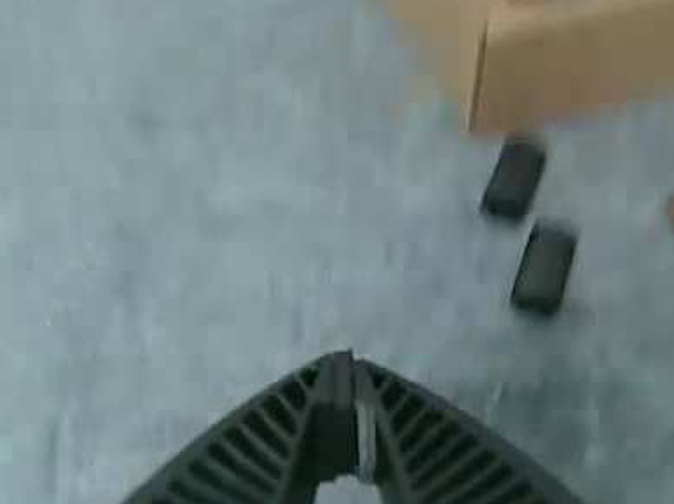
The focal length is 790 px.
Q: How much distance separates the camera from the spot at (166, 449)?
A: 26.7 cm.
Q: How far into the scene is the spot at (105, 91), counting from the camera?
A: 35.7 cm.
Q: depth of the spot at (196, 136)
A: 34.1 cm.
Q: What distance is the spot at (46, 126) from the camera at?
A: 34.7 cm.
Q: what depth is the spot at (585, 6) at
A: 28.4 cm.
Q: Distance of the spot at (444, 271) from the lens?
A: 30.0 cm.
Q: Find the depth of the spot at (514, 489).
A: 9.2 cm.
